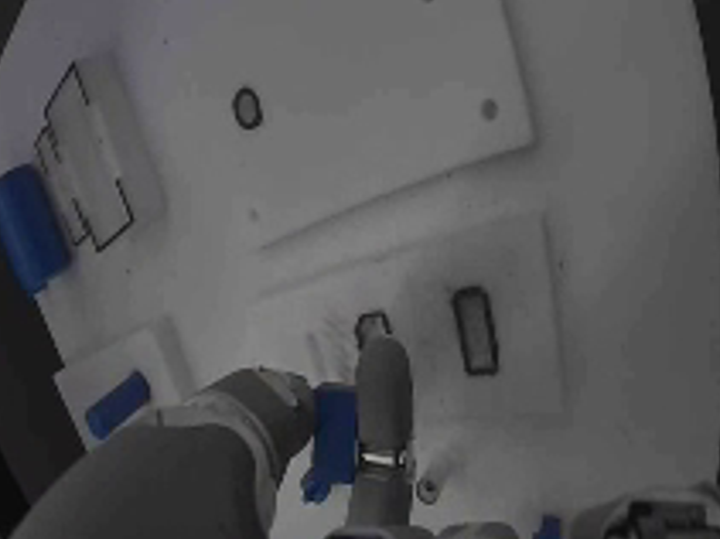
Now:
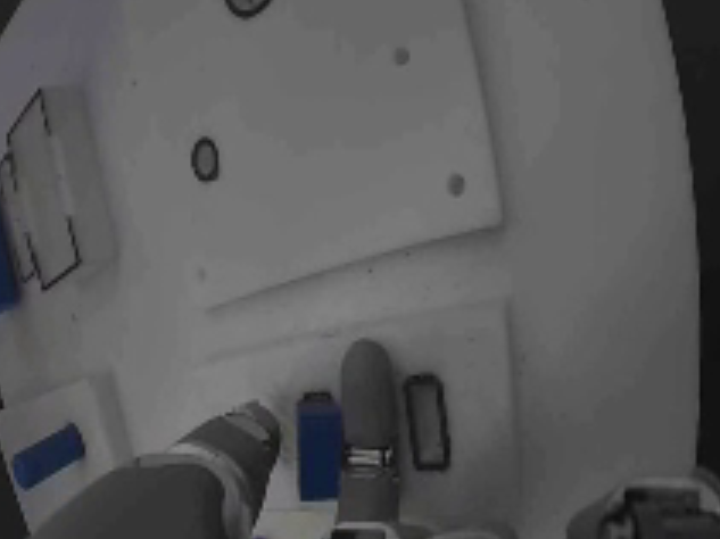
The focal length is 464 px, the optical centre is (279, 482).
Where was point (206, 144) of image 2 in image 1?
[246, 94]
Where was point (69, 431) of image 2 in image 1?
[135, 379]
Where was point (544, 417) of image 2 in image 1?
[585, 321]
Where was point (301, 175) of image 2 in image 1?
[341, 114]
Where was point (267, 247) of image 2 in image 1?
[314, 184]
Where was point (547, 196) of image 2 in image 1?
[575, 112]
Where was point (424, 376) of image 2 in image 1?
[471, 289]
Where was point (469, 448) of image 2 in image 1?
[515, 354]
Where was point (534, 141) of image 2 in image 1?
[559, 62]
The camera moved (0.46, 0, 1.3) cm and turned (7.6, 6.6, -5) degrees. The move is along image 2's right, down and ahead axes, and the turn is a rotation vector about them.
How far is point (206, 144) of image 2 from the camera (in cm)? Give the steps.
Same point in image 1: (246, 94)
Lens distortion: too large to triangulate
Estimated depth ≈ 13.9 cm
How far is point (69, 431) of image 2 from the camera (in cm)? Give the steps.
Same point in image 1: (135, 379)
Lens distortion: too large to triangulate
Estimated depth ≈ 22.9 cm
